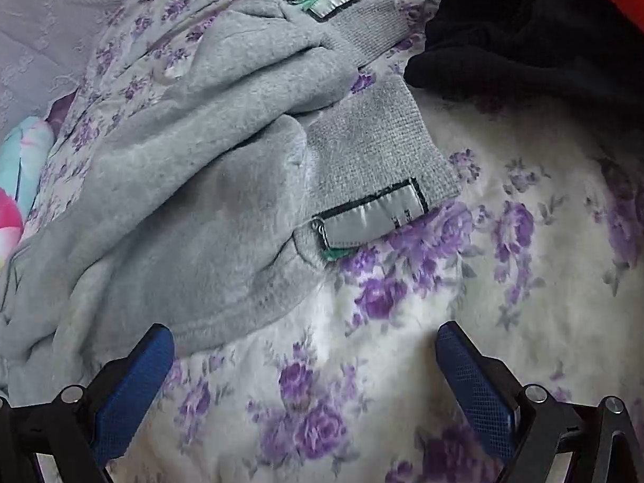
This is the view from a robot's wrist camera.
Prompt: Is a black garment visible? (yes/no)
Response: Yes

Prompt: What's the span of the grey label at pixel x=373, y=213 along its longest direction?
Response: 45 millimeters

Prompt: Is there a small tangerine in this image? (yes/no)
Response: No

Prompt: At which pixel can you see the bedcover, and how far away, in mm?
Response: x=542, y=271, 92 millimeters

